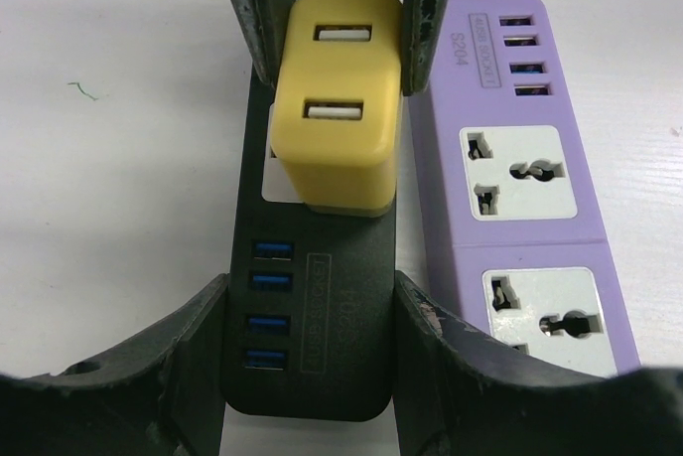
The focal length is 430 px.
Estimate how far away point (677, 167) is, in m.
0.172
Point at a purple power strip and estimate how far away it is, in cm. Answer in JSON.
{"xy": [472, 98], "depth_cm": 14.9}
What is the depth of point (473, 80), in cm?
15.1
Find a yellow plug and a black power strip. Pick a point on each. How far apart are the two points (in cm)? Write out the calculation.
Yellow plug: pixel (337, 96), depth ≈ 8.6 cm
Black power strip: pixel (308, 359), depth ≈ 11.8 cm
Offset across the image ≈ 6.3 cm
Depth offset = 11.8 − 8.6 = 3.2 cm
Distance = √(offset across the image² + depth offset²) = √(6.3² + 3.2²) = 7.1 cm
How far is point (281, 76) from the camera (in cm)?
9.0
